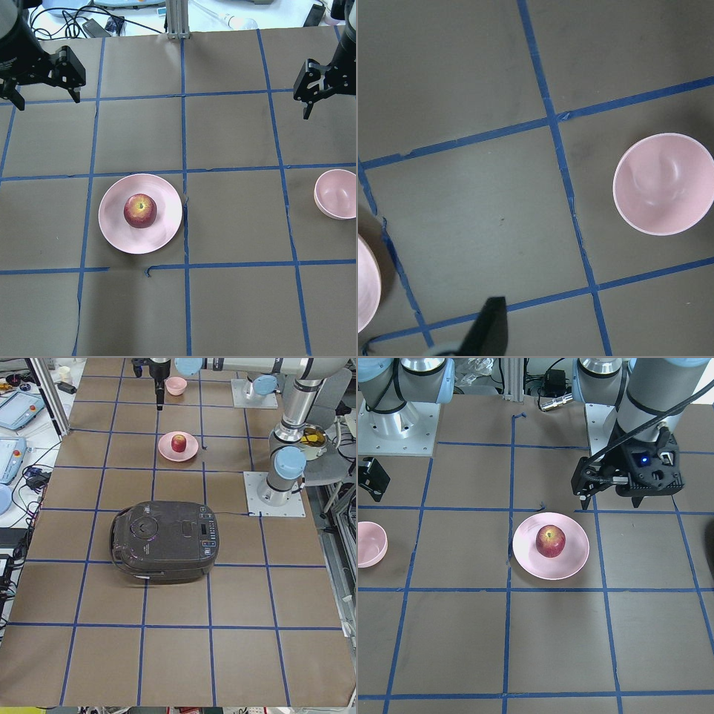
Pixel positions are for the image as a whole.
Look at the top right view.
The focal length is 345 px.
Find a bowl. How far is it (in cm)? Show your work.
Location: (665, 185)
Opposite edges: (665, 133), (665, 235)
Size in pixels = 235 - 133 = 102 px
Real size ≈ 11.9 cm
Depth = focal length · real size / size in pixels = 345 · 11.9 / 102 = 40.2 cm
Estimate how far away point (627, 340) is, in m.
0.502
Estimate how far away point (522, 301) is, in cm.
47.6
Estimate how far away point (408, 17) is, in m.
0.378
